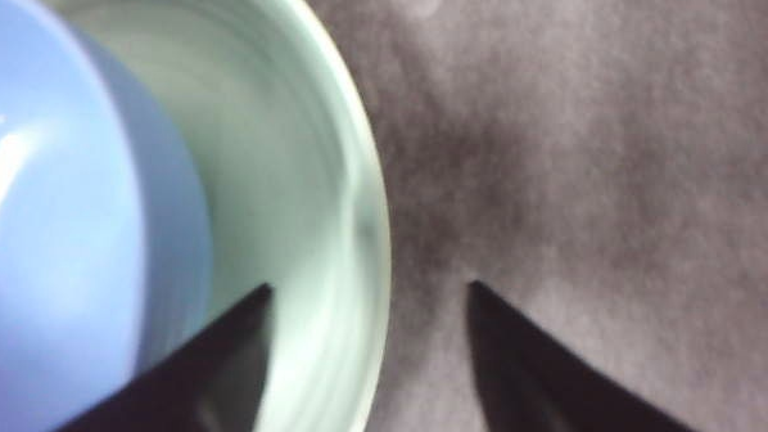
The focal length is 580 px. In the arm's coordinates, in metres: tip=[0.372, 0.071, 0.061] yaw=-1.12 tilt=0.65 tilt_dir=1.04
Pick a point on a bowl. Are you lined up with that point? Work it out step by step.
Bowl: at (50, 205)
Where the gripper would land, going straight down: (382, 300)
Error right in the picture ~ -0.116 m
Error up in the picture ~ 0.025 m
Picture right, in the arm's axes = (cos(yaw), sin(yaw)) = (cos(-1.12), sin(-1.12)) = (0.436, -0.900)
Picture up, in the arm's axes = (-sin(yaw), cos(yaw)) = (0.900, 0.436)
Move = error right * picture right + error up * picture up = -0.116 * (0.436, -0.900) + 0.025 * (0.900, 0.436) = (-0.028, 0.115) m
Goal = tip + move = (0.372, 0.071) + (-0.028, 0.115) = (0.344, 0.186) m
Length of the move = sqrt((-0.028)**2 + 0.115**2) = 0.118 m
Lined up (within 0.02 m)? 0.118 >= 0.02, so no
